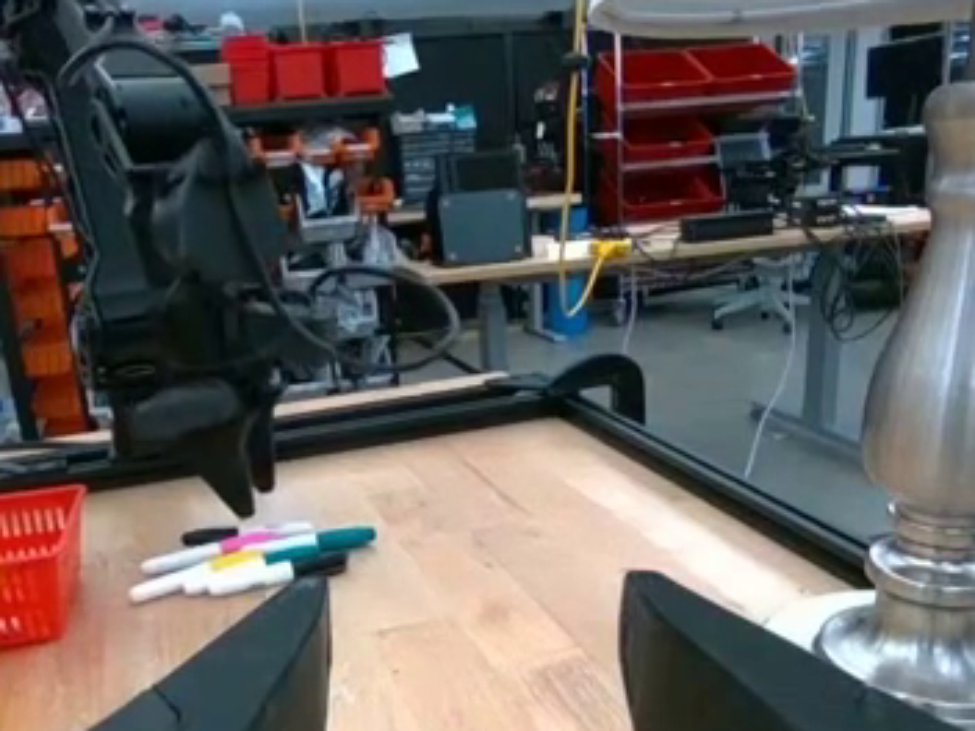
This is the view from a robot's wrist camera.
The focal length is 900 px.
* **left or right from the gripper to the markers at [253, 555]:** left
* **forward distance from the jaw tips along the approach axis to the markers at [253, 555] (cm):** 39.4
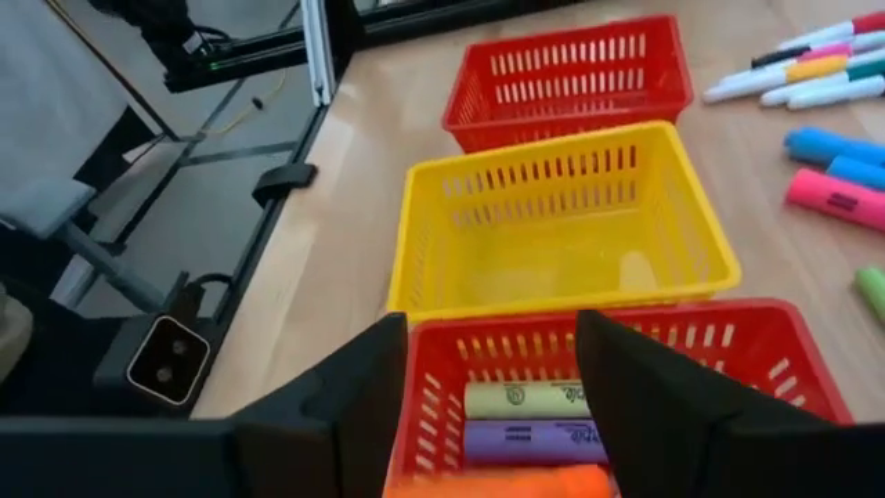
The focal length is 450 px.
* **left or right from the gripper to the yellow tray at [555, 220]:** right
* **forward distance from the jaw tips along the approach axis to the yellow tray at [555, 220] (cm):** 18.5
